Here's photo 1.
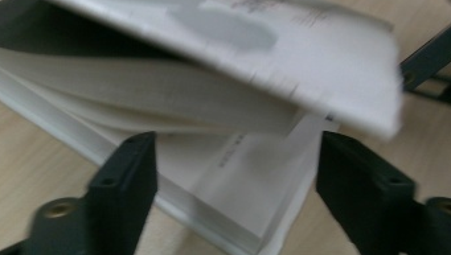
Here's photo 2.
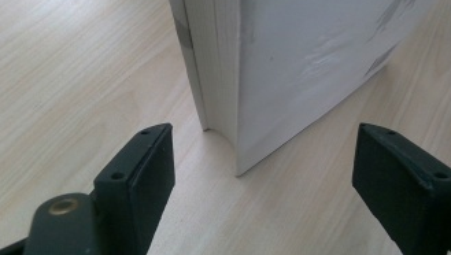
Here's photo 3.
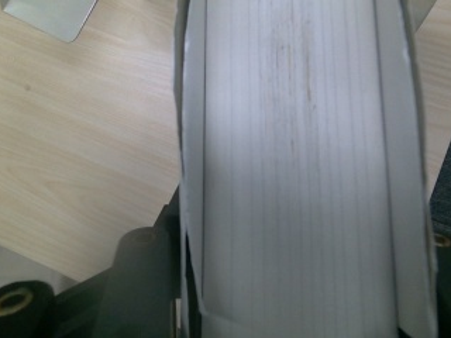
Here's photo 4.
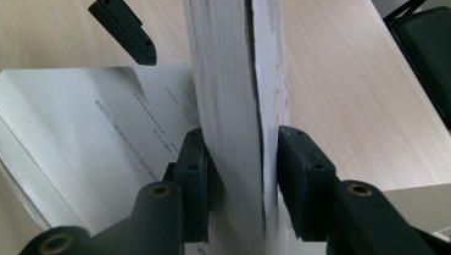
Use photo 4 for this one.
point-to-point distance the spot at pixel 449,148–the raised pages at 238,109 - 47 cm
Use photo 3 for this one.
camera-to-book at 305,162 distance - 7 cm
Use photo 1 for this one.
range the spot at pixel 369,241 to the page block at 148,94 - 8 cm
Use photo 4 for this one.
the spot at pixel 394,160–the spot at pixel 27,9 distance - 47 cm
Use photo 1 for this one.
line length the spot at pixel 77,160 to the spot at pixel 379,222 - 15 cm
